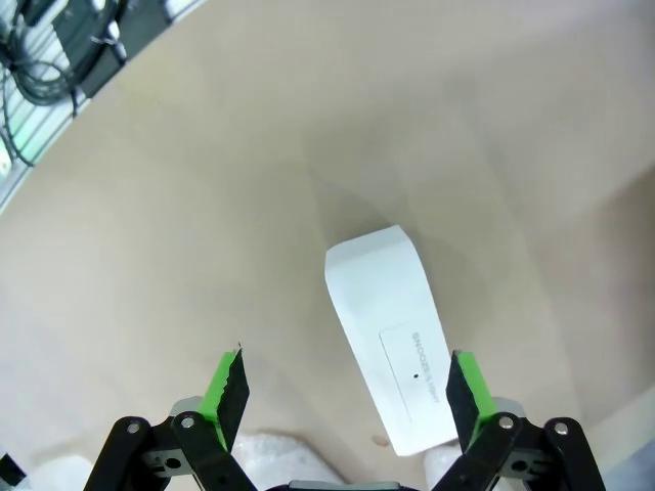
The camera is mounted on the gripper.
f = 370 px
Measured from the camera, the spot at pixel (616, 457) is 0.292 m away.
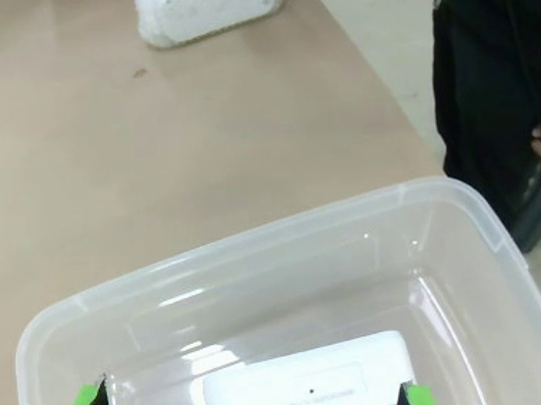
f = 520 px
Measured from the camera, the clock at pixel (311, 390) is 0.299 m away.
